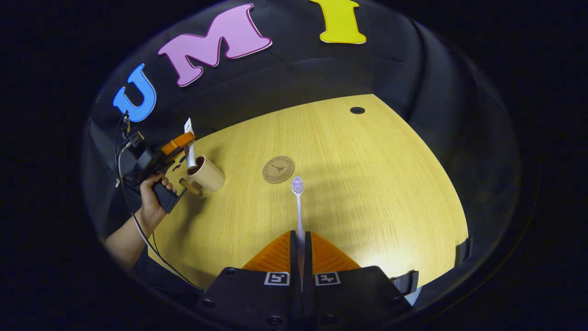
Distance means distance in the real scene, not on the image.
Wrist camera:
Straight-line distance, the point at <404, 145> to the point at <331, 116>: 27.4 cm.
Checking the point at <188, 185> against the point at <331, 116>, the farther from the camera turns out to be the point at <331, 116>.
The point at <353, 267> is at a depth of 7.2 cm.
The distance between the camera and the point at <246, 208> comes out to 34.5 cm.
The point at <404, 145> appears at a camera distance of 32.3 cm.
Between the point at <300, 130> and the point at <353, 267>, the distance is 46.2 cm.
The depth at the point at <351, 76> is 42.6 cm.
The depth of the point at <300, 130> is 47.7 cm.
